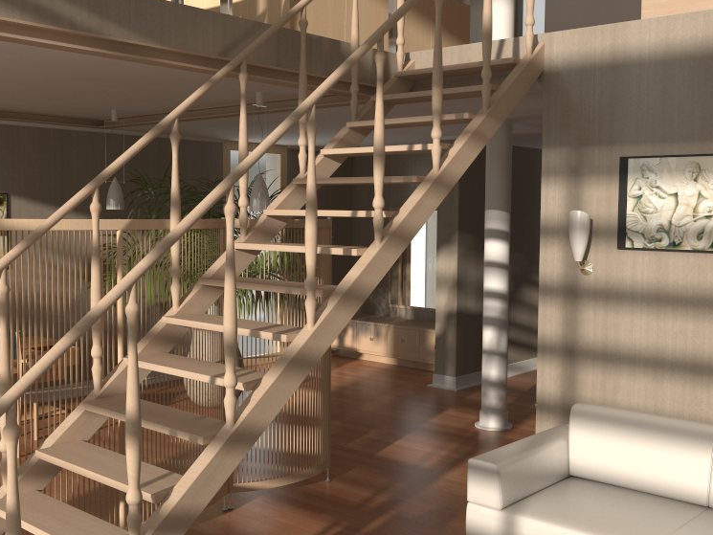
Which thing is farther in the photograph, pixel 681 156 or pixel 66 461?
pixel 681 156

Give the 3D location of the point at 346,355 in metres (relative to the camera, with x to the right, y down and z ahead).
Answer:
(-0.11, 1.02, 9.83)

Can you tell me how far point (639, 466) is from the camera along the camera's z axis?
3.93 meters

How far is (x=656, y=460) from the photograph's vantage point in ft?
12.7

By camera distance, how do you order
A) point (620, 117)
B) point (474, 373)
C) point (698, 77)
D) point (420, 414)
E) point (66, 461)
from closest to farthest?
1. point (66, 461)
2. point (698, 77)
3. point (620, 117)
4. point (420, 414)
5. point (474, 373)

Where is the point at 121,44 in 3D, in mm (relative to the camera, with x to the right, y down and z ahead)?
(-1104, -1048, 4039)

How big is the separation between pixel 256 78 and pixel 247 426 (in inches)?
82.9

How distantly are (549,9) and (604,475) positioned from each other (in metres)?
6.01

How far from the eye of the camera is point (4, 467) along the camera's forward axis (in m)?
3.55

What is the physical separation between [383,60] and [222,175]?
5300 mm

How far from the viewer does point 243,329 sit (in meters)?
3.66

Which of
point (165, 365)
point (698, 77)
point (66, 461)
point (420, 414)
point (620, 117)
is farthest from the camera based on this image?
point (420, 414)

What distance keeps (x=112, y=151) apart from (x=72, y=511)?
5.06 meters

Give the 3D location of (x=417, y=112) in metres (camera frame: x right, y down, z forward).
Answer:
(0.44, -1.11, 6.07)

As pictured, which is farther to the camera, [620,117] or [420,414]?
[420,414]

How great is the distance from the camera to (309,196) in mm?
3473

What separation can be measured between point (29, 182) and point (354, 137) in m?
3.62

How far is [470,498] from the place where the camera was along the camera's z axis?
12.6ft

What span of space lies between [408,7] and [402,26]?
1446 millimetres

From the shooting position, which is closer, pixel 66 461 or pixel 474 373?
pixel 66 461

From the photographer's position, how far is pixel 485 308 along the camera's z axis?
6587mm

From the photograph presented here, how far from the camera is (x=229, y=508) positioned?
4823 millimetres

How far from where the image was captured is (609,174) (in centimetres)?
450
